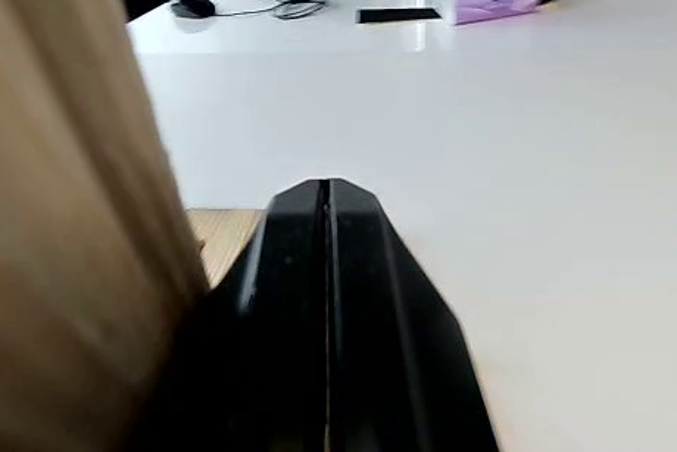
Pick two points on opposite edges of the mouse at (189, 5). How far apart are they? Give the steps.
True span ≈ 8.4 cm
Endpoints: (172, 5), (215, 5)
Span in the image = 215 - 172 = 43 px
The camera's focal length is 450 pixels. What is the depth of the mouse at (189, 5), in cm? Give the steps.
Depth = focal length × true span / span in the image = 450 × 8.4 / 43 = 87.9 cm
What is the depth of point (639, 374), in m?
0.21
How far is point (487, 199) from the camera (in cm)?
32.8
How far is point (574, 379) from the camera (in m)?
0.22
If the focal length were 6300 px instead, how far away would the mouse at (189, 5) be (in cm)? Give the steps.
Depth = focal length × true span / span in the image = 6300 × 8.4 / 43 = 1230.7 cm
